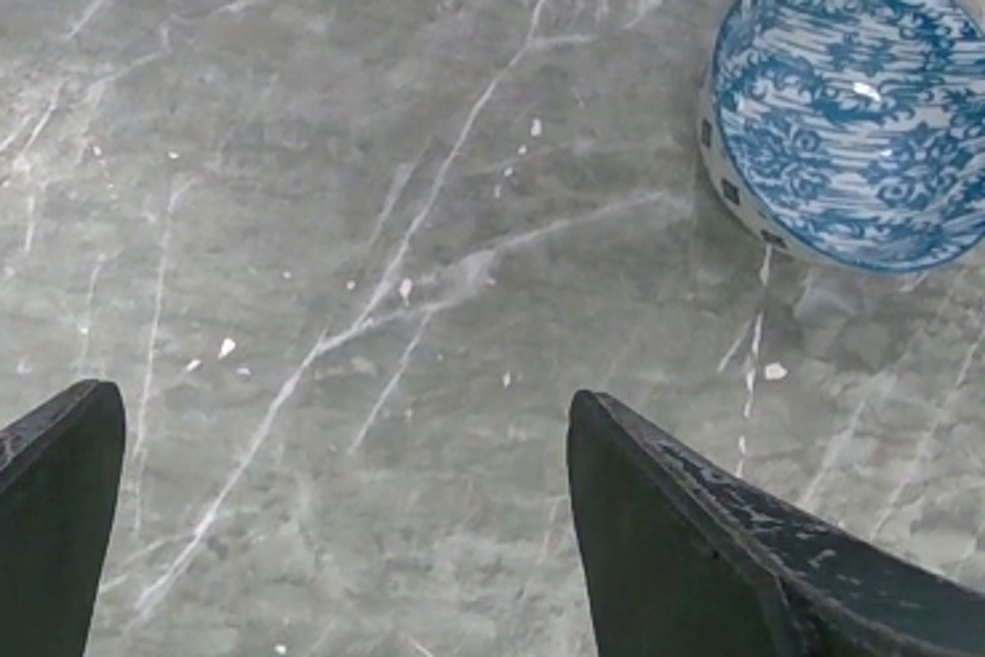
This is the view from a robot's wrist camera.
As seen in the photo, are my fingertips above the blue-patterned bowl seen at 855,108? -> Nope
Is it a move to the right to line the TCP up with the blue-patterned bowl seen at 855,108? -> Yep
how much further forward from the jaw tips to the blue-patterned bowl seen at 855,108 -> About 235 mm
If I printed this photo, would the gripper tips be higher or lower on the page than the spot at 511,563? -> Higher
